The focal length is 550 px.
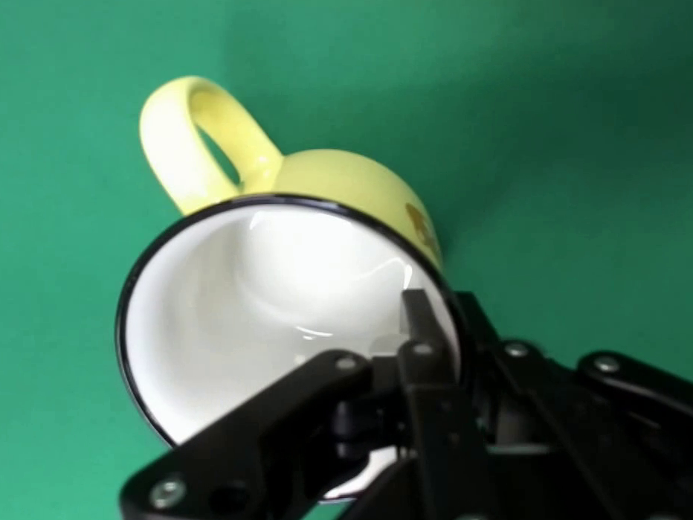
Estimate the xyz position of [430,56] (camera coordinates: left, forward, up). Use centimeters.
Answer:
(-3.0, 19.2, 7.1)

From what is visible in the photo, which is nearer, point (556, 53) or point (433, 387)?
point (433, 387)

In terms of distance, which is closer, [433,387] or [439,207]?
[433,387]

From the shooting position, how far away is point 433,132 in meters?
0.20

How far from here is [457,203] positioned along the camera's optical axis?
21.2cm

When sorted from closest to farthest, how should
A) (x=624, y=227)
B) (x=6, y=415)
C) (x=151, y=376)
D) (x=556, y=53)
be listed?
(x=151, y=376)
(x=556, y=53)
(x=624, y=227)
(x=6, y=415)

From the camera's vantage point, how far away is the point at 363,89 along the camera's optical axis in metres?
0.20

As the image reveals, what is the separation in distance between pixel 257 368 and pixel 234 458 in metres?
0.10

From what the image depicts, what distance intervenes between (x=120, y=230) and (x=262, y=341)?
89 millimetres

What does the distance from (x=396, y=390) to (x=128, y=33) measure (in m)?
0.17

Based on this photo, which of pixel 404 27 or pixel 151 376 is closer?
pixel 151 376

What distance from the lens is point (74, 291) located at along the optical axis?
25.4 centimetres

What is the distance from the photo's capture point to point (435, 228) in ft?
0.71

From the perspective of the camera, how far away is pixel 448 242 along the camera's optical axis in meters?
0.22

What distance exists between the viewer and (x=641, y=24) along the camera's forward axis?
0.18 meters

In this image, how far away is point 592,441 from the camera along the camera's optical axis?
3.52 inches

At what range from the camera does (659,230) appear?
0.21 meters

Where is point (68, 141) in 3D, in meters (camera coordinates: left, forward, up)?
(0.113, 0.223, 0.048)

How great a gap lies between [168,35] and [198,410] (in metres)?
0.14

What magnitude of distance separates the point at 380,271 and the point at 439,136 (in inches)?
2.16

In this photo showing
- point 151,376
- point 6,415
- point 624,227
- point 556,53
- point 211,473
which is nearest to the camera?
point 211,473

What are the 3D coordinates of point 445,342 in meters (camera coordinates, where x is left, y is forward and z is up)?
(-0.024, 0.135, -0.021)

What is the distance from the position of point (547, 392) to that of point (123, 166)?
0.19 meters
